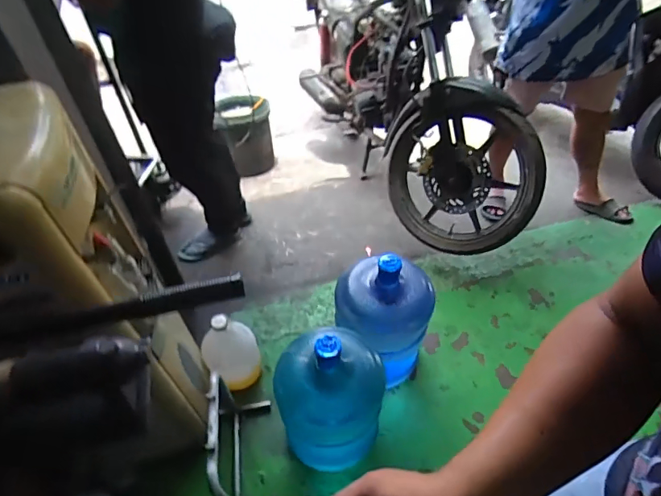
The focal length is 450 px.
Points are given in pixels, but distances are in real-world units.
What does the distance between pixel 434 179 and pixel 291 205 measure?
0.711 meters

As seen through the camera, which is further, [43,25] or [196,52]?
[196,52]

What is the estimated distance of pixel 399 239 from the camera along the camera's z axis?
5.935 ft

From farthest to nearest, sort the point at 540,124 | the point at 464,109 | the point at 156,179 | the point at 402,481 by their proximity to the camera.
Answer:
the point at 540,124
the point at 156,179
the point at 464,109
the point at 402,481

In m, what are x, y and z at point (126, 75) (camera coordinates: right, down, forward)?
(-0.511, -0.434, 1.198)

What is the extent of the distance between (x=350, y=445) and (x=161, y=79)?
1.040 metres

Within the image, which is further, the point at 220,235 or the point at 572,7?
the point at 220,235

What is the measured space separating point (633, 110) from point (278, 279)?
64.06 inches

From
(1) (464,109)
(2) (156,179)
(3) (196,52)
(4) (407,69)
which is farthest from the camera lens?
(2) (156,179)

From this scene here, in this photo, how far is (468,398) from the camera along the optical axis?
128.9 cm

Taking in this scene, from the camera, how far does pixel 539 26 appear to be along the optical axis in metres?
1.363

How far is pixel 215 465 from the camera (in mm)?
956

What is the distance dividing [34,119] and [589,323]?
0.774 m

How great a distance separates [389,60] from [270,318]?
1.064 meters

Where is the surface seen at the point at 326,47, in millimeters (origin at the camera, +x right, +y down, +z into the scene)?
(-11, -842, 1948)

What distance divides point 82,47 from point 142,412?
1349mm

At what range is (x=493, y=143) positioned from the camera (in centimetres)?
144.1

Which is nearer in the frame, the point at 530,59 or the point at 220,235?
the point at 530,59

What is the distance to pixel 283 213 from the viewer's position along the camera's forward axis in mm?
1963

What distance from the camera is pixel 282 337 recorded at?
1.458 m

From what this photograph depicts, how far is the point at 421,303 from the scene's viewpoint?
1.109m

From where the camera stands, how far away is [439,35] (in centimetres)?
154.2

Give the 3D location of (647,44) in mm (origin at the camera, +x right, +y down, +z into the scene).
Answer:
(1271, -811, 1767)
